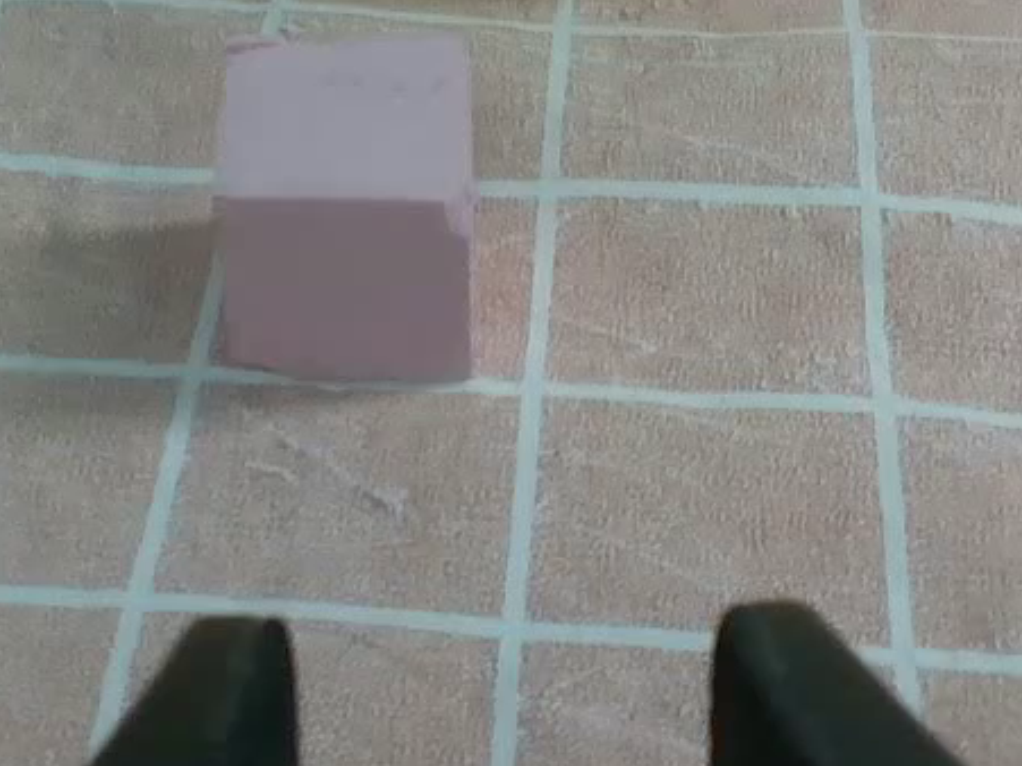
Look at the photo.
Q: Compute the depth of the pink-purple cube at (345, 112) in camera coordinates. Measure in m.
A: 0.274 metres
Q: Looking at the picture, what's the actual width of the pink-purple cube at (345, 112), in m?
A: 0.033 metres
